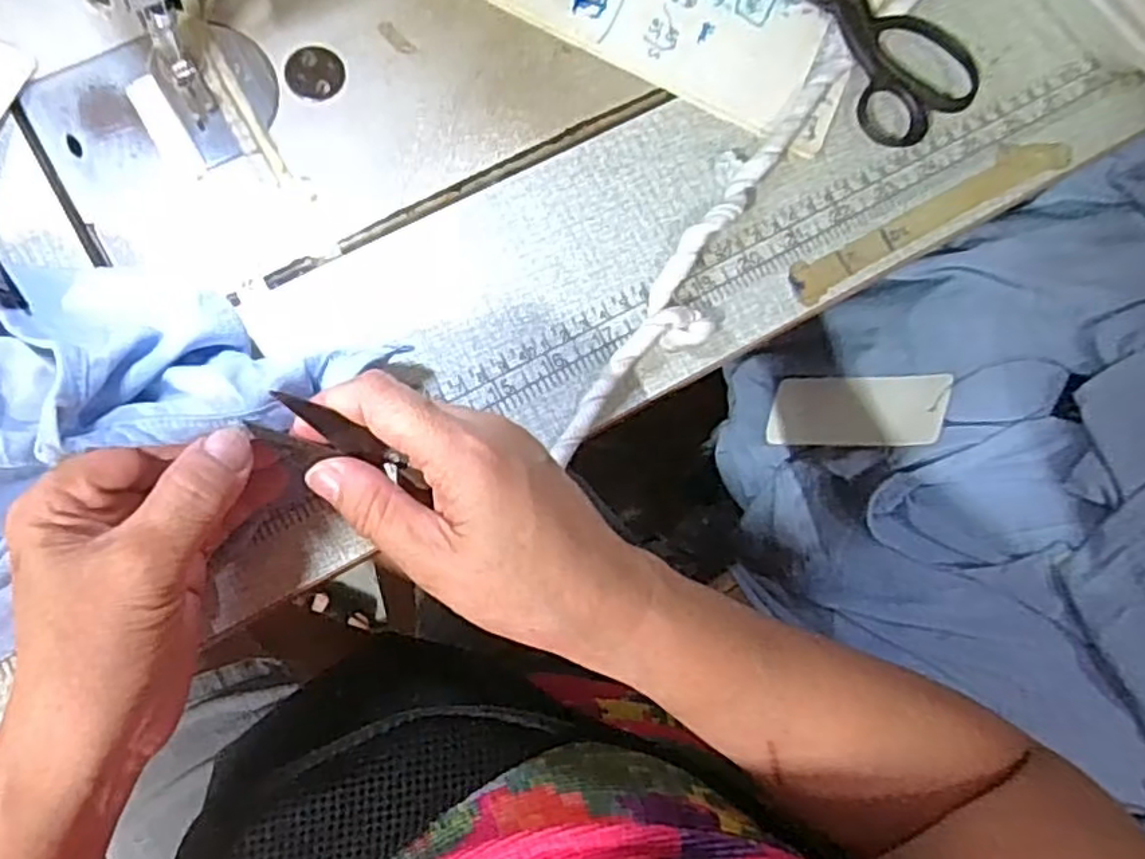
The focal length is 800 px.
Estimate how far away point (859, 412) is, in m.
0.529
